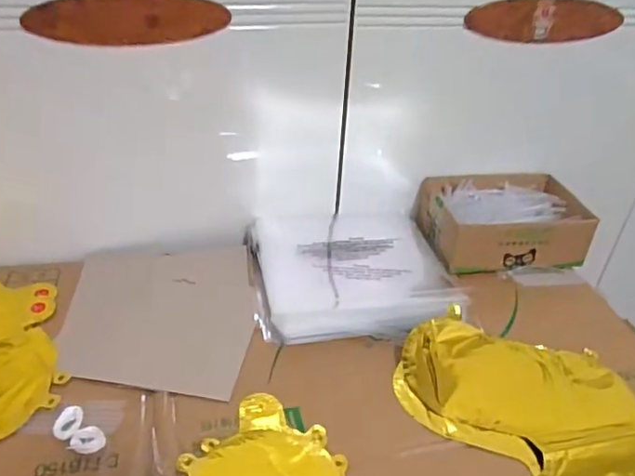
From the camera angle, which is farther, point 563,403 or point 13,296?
point 13,296

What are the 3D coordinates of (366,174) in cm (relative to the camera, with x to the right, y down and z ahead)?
(6.7, -8.7, 75.9)

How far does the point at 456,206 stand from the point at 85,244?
0.47 meters

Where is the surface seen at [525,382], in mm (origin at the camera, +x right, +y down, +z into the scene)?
(198, 138, 527)

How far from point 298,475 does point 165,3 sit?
0.48m

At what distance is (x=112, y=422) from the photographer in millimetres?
482

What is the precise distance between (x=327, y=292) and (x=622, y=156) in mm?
470

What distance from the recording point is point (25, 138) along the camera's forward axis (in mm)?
613

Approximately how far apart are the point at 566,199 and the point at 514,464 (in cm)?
39.5

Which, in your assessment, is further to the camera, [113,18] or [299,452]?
[113,18]

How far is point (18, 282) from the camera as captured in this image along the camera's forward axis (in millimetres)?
642

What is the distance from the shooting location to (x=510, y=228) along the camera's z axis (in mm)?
665

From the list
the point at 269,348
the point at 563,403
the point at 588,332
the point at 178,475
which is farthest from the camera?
the point at 588,332

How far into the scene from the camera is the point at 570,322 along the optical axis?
0.64 metres

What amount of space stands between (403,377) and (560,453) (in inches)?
5.82

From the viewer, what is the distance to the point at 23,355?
21.26 inches

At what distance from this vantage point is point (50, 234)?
0.67m

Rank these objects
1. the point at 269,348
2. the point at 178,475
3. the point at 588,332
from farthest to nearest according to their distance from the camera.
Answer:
the point at 588,332
the point at 269,348
the point at 178,475

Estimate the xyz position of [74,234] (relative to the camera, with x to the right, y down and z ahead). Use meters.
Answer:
(-0.298, -0.004, 0.682)

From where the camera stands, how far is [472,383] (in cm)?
53.4

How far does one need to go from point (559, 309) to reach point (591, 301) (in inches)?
1.52

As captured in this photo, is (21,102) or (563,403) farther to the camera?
(21,102)

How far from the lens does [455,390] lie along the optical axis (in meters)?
0.53
